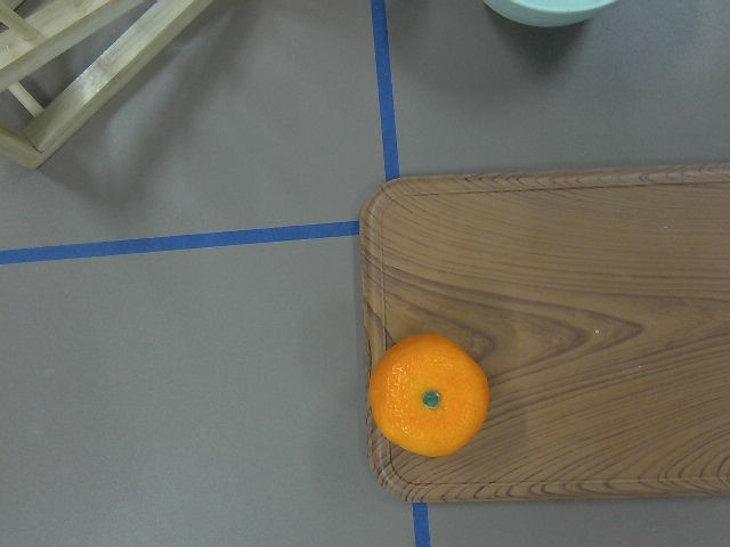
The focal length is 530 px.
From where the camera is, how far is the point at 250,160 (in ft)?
1.224

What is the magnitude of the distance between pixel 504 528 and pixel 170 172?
0.333 meters

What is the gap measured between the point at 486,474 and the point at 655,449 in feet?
0.363

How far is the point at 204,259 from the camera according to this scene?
1.213ft

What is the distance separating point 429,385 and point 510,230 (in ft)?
0.408

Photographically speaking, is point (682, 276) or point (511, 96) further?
point (511, 96)

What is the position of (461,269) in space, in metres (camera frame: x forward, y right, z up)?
(0.355, 0.064, 0.005)

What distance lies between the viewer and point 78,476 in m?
0.364

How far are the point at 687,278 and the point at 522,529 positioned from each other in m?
0.196

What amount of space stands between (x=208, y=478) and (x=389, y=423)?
0.477 ft

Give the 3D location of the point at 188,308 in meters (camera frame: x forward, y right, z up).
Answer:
(0.368, -0.123, -0.022)

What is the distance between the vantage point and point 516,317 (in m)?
0.353

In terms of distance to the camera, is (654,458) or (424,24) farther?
(424,24)

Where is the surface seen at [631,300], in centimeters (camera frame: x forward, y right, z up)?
(34.8, 17.4, -1.6)

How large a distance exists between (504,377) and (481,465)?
0.195 ft

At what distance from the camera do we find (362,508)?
0.355 meters

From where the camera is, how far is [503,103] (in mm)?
369

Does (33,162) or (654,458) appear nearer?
(654,458)

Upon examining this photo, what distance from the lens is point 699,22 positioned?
14.47 inches

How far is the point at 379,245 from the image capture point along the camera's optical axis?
0.358m

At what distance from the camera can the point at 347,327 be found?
36.3 cm
